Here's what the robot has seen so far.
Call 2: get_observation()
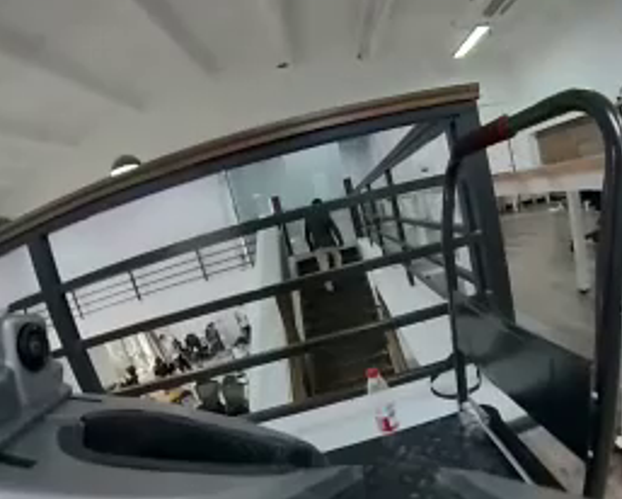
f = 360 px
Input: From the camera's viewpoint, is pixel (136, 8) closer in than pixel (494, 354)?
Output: no
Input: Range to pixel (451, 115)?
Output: 0.92 meters
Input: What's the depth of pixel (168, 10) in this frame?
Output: 4.38 meters
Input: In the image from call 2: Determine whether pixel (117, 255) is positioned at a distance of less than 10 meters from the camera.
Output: yes
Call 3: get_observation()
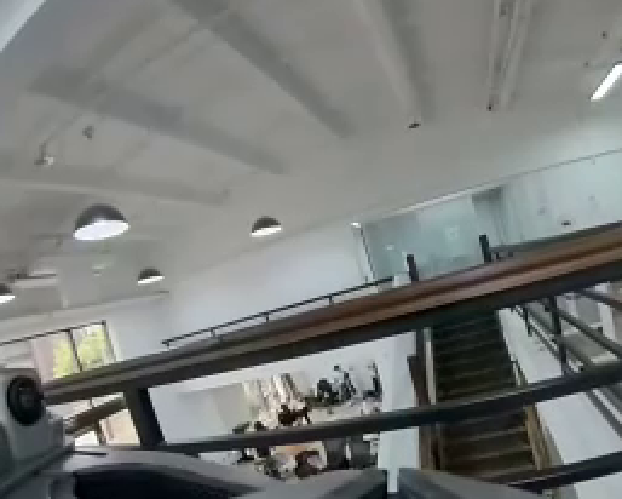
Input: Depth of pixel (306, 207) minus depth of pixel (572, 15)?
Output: 3.89 meters
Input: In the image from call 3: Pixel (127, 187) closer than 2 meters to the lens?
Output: no
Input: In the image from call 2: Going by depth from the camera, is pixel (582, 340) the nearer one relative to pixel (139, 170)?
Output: no
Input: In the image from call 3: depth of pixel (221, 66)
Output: 4.14 meters
